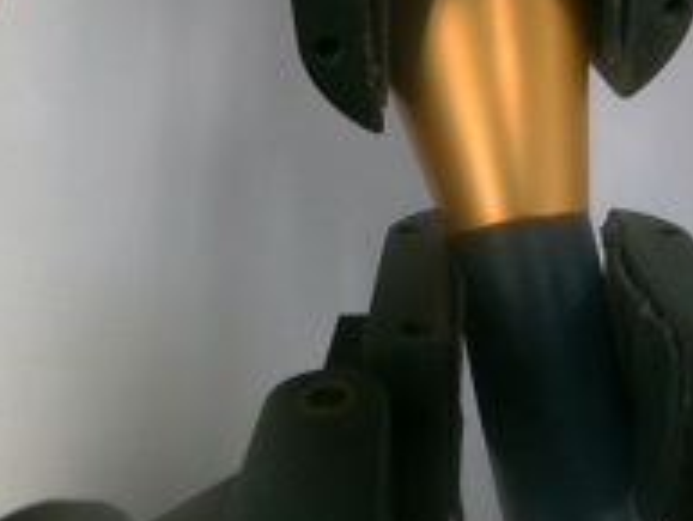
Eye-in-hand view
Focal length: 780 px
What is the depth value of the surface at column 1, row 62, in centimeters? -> 19.3
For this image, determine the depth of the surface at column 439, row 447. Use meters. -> 0.068
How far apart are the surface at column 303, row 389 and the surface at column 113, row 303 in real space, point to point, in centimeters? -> 12.6
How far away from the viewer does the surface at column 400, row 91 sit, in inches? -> 3.1
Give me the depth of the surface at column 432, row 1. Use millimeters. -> 74
